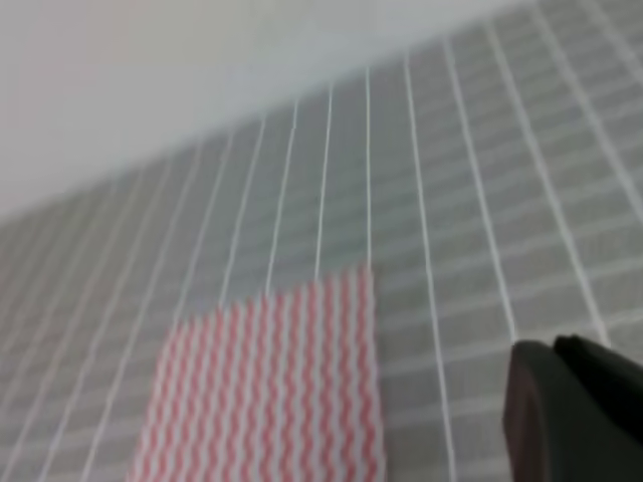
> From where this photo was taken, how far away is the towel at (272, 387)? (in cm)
43.7
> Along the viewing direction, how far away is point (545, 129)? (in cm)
49.4
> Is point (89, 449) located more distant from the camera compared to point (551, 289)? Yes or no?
yes
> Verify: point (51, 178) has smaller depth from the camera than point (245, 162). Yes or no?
no
